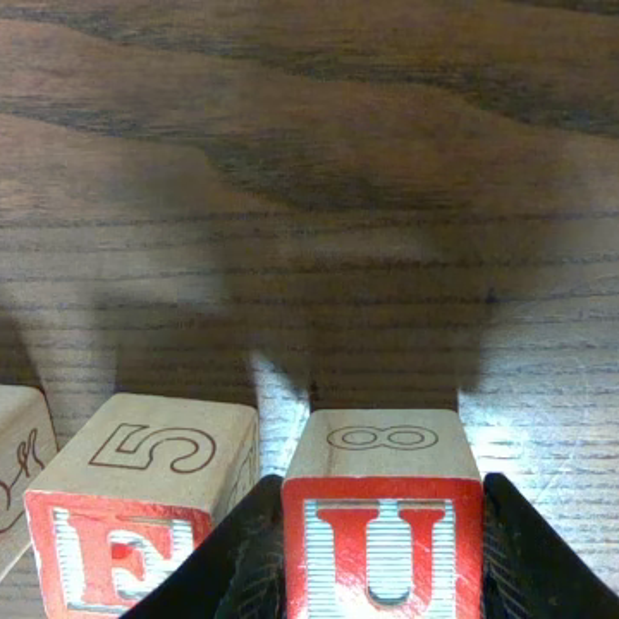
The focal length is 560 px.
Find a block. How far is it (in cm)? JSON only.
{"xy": [382, 496], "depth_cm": 8.3}
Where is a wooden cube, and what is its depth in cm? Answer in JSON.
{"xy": [153, 471], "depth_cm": 9.2}
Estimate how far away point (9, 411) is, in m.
0.10
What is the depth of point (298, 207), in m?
0.10
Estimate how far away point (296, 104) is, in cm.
9.1
